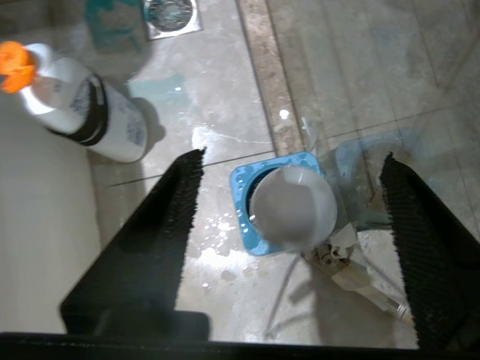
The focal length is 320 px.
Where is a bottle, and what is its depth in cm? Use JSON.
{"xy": [80, 108], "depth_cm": 34.4}
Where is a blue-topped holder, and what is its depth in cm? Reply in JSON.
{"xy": [247, 175], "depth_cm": 35.4}
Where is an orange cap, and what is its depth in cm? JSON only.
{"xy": [13, 63], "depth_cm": 27.4}
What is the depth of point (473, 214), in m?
0.51
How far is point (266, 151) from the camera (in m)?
0.53
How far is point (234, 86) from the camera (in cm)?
55.3
